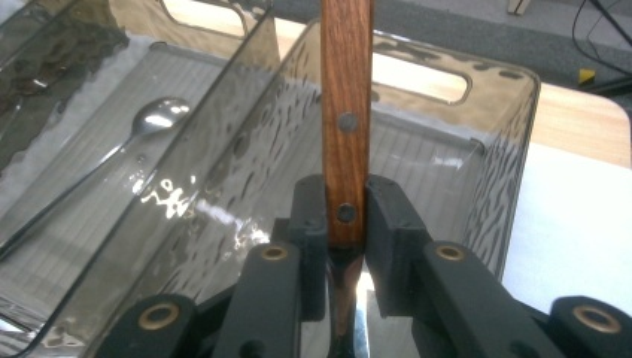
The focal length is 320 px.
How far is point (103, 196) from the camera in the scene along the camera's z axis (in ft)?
0.841

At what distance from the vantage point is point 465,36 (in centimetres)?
137.0

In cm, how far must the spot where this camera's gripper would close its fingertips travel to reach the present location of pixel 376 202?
3.1

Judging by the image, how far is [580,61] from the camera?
127.1 cm

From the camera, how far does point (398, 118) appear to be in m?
0.282

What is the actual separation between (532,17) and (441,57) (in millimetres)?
1594

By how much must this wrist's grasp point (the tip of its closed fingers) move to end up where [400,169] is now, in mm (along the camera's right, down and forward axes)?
(60, -17, 147)

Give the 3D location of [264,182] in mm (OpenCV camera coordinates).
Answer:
(-38, 2, 245)

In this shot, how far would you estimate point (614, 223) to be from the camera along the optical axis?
0.235 metres

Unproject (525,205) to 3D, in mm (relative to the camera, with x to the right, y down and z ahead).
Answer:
(160, 19, 244)

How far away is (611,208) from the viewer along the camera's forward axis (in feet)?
0.788

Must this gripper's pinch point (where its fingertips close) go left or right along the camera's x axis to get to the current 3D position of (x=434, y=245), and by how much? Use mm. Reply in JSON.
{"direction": "right", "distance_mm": 18}

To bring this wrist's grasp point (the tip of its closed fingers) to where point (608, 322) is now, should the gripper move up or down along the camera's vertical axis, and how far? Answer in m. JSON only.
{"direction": "down", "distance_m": 0.017}

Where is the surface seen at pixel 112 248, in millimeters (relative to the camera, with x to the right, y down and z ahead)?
(-103, 35, 163)

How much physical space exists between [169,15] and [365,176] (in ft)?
0.999

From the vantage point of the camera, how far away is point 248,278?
0.062 m

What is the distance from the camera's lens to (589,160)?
0.258m

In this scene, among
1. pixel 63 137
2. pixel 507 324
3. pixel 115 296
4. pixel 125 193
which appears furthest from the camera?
pixel 63 137

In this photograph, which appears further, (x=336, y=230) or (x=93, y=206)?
(x=93, y=206)

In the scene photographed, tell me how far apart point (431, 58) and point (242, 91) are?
0.138m

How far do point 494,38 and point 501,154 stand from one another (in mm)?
1432

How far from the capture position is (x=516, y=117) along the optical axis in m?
0.214

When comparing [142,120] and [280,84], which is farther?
[142,120]

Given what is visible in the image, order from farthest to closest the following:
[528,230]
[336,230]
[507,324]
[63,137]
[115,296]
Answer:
[63,137] > [528,230] > [115,296] > [336,230] > [507,324]

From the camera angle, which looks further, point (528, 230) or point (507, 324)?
point (528, 230)

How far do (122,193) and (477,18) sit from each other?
1617mm

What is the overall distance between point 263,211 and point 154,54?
0.216 meters
